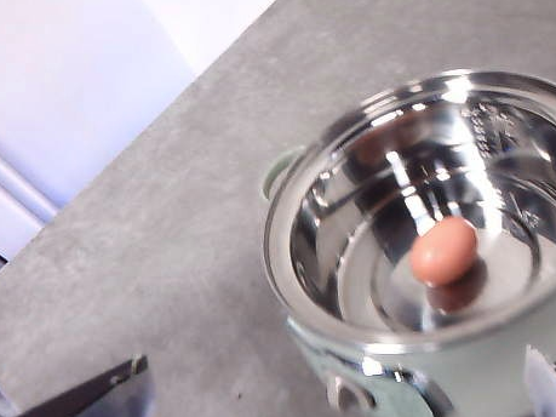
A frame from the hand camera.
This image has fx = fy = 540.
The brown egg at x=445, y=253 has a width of 54 millimetres.
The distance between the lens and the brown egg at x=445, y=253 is 388 millimetres.
